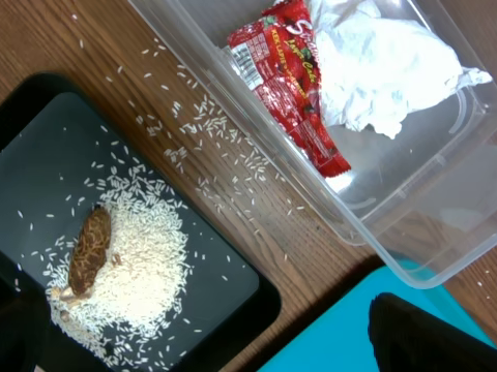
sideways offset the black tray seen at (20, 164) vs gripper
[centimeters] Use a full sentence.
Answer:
The left/right displacement of the black tray seen at (20, 164) relative to the tool tip is 16.1 cm left.
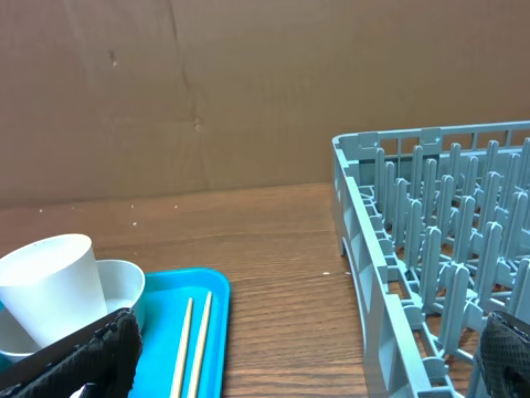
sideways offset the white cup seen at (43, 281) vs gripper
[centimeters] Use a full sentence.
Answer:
The left/right displacement of the white cup seen at (43, 281) relative to the tool tip is 21.1 cm left.
